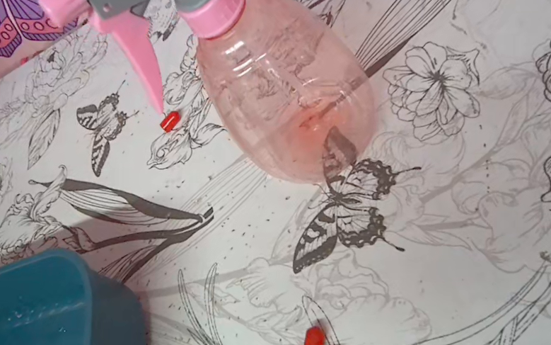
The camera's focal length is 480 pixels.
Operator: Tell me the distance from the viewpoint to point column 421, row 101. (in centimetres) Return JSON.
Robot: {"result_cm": 30}
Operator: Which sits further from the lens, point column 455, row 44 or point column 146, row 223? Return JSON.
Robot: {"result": "point column 146, row 223"}
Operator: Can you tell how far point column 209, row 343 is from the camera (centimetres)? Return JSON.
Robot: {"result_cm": 31}
